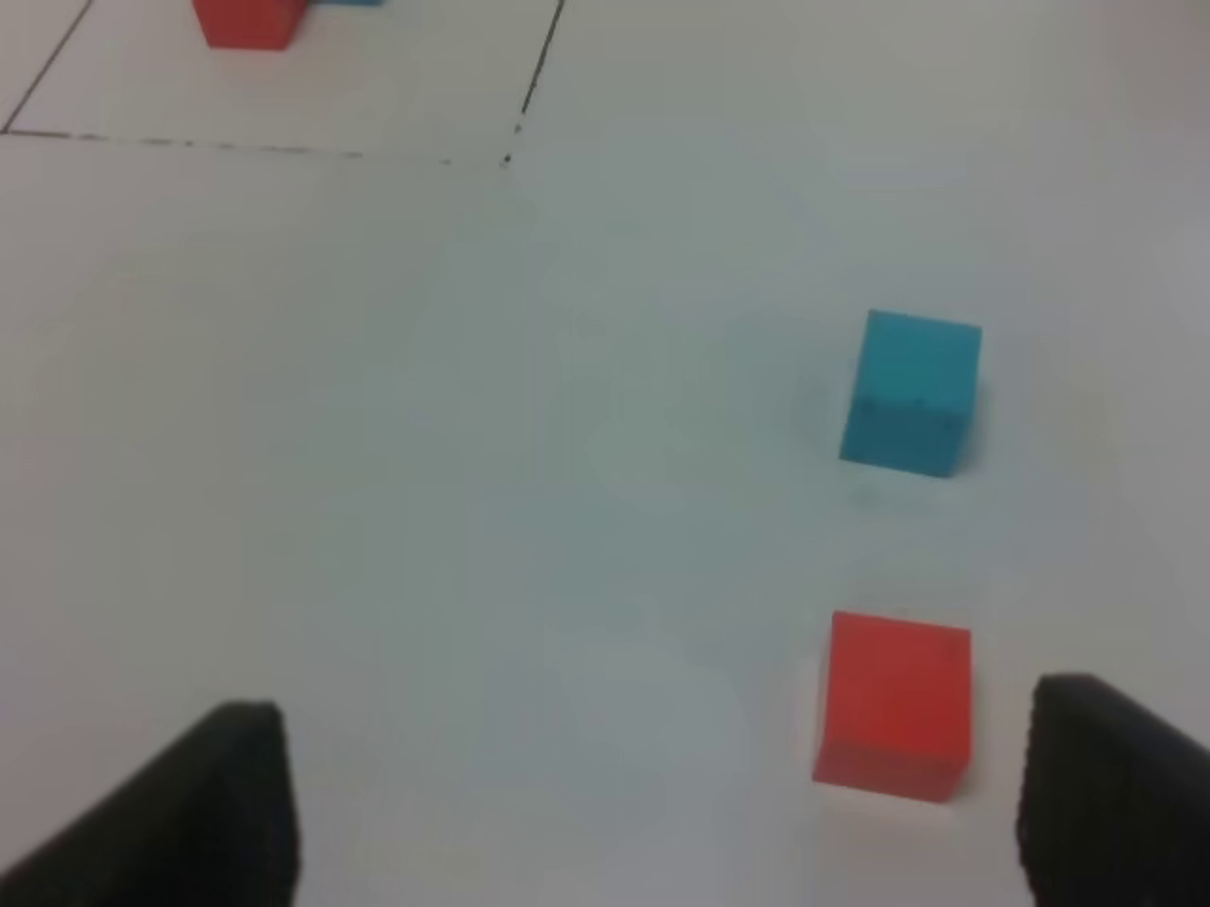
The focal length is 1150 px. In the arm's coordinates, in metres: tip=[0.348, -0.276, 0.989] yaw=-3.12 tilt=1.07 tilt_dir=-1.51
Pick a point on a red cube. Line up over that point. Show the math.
Red cube: at (895, 703)
Going straight down, the gripper lands: below the image
Error right in the image ≈ 0.072 m
Error up in the image ≈ 0.094 m
Image right, in the arm's axes = (cos(yaw), sin(yaw)) = (cos(-3.12), sin(-3.12)) = (-1.000, -0.022)
Image up, in the arm's axes = (-sin(yaw), cos(yaw)) = (0.022, -1.000)
Move = error right × image right + error up × image up = 0.072 × (-1.000, -0.022) + 0.094 × (0.022, -1.000) = (-0.070, -0.096) m
New position = tip + move = (0.348, -0.276) + (-0.070, -0.096) = (0.278, -0.372) m
Length of the move = √((-0.070)² + (-0.096)²) = 0.119 m
Lined up to begin with (within 0.02 m)? 0.119 ≥ 0.02, so no
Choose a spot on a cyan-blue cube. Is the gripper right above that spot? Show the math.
Cyan-blue cube: at (912, 392)
Going straight down, the gripper lands: below the image
Error right in the image ≈ 0.094 m
Error up in the image ≈ 0.201 m
Image right, in the arm's axes = (cos(yaw), sin(yaw)) = (cos(-3.12), sin(-3.12)) = (-1.000, -0.022)
Image up, in the arm's axes = (-sin(yaw), cos(yaw)) = (0.022, -1.000)
Move = error right × image right + error up × image up = 0.094 × (-1.000, -0.022) + 0.201 × (0.022, -1.000) = (-0.090, -0.203) m
New position = tip + move = (0.348, -0.276) + (-0.090, -0.203) = (0.258, -0.479) m
Length of the move = √((-0.090)² + (-0.203)²) = 0.222 m
Lined up (within 0.02 m)? 0.222 ≥ 0.02, so no
